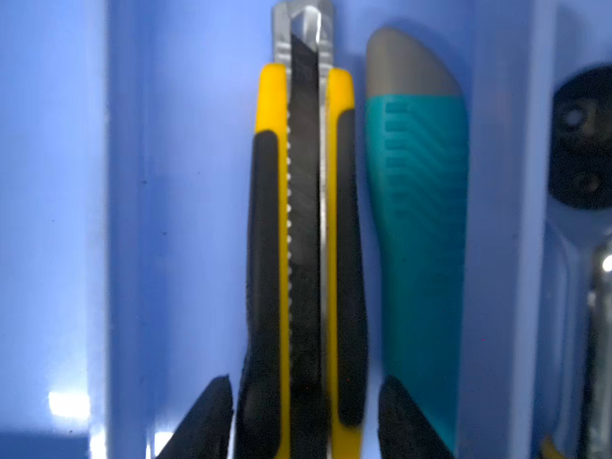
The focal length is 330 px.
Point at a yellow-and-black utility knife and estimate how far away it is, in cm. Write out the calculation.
Location: (302, 391)
Edge pixels: (248, 248), (360, 255)
Size in pixels = √((360 − 248)² + (255 − 248)²) = 112 px
Actual size ≈ 3.3 cm
Distance from the camera = focal length × actual size / size in pixels = 330 × 3.3 / 112 = 9.7 cm
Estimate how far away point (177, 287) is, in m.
0.100
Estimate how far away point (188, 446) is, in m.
0.067
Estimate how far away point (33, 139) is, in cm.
15.3
